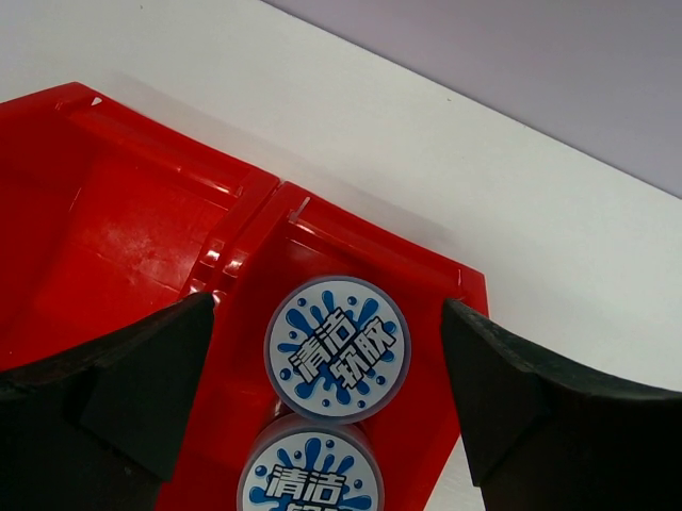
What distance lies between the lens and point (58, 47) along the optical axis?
0.815 ft

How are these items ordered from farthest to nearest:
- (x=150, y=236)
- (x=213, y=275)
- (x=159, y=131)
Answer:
1. (x=150, y=236)
2. (x=159, y=131)
3. (x=213, y=275)

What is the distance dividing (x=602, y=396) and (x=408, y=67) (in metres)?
0.240

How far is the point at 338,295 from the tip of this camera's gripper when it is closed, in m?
0.030

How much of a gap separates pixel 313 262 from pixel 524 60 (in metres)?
0.169

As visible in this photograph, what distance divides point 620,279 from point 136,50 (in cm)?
33.1

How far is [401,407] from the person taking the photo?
21.3 cm

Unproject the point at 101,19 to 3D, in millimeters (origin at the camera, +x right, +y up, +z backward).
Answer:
(-144, 144, -249)

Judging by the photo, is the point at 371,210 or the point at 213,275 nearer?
the point at 213,275

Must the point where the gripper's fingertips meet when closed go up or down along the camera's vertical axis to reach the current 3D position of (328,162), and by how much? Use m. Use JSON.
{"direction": "up", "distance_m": 0.076}

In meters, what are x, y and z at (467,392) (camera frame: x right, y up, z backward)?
(0.035, -0.037, -0.117)

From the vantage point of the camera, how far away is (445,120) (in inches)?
10.16

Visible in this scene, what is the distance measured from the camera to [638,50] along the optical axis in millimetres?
221

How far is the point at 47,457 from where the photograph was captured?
68 millimetres

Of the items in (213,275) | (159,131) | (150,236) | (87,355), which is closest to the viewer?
(87,355)

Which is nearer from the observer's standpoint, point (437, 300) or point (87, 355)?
point (87, 355)

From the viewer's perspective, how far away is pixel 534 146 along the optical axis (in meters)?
0.260

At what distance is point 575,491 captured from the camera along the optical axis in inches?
2.63

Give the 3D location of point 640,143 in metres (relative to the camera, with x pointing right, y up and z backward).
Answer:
(0.180, 0.070, -0.249)

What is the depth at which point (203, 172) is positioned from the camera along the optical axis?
0.206 metres

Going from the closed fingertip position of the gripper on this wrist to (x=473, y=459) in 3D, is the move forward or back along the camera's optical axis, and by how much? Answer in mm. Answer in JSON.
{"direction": "back", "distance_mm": 39}

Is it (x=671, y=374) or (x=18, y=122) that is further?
(x=671, y=374)

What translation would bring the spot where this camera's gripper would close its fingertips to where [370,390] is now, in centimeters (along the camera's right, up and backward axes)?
(1.8, -3.9, -2.8)

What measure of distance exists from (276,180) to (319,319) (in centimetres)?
7.9

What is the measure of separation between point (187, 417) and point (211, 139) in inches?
6.97

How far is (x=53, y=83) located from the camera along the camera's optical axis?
0.815 feet

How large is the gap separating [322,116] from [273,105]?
0.100 ft
